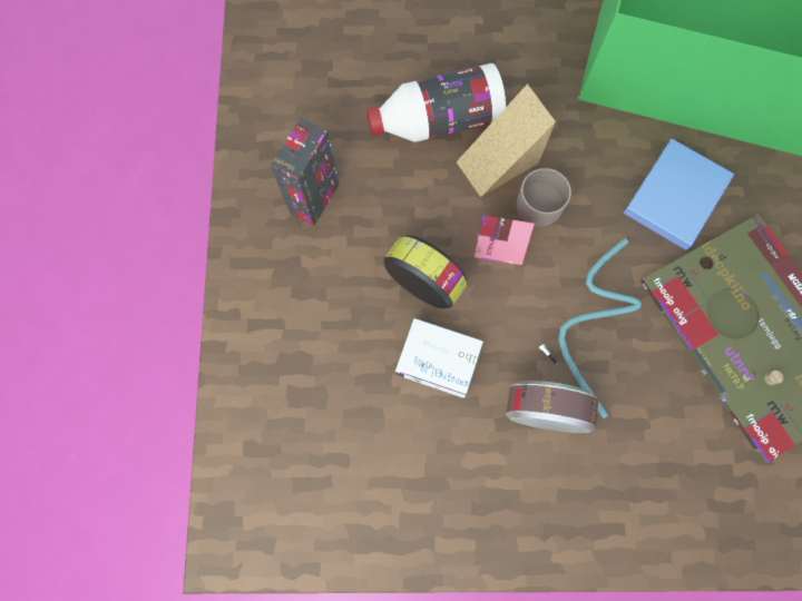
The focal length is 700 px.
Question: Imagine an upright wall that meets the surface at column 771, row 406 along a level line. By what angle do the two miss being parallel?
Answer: 90°

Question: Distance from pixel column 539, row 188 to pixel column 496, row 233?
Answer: 90 mm

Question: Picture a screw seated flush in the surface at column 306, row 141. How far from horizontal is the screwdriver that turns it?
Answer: 90°

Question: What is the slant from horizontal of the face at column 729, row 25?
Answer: 0°

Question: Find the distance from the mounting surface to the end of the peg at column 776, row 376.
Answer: 12 mm

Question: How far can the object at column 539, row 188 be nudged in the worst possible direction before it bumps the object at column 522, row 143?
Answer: 17 mm

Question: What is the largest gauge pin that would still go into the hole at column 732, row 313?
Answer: 55 mm

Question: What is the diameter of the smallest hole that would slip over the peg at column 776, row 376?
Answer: 13 mm

